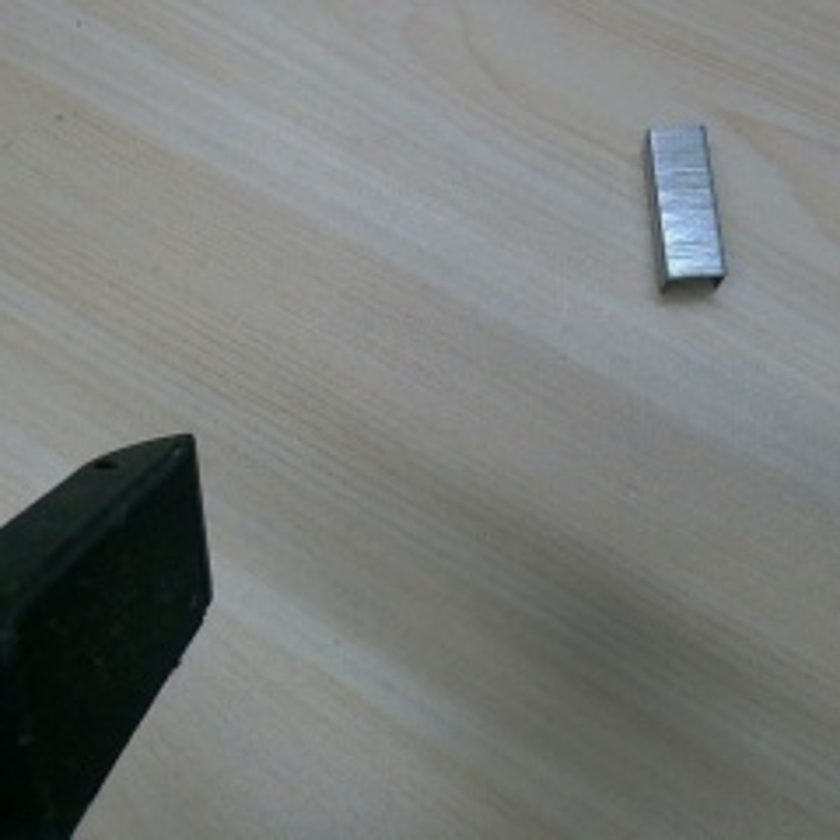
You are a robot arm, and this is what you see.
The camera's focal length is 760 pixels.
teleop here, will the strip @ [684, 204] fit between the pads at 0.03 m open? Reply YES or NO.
YES.
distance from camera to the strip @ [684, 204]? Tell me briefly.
The strip @ [684, 204] has a depth from the camera of 0.160 m.
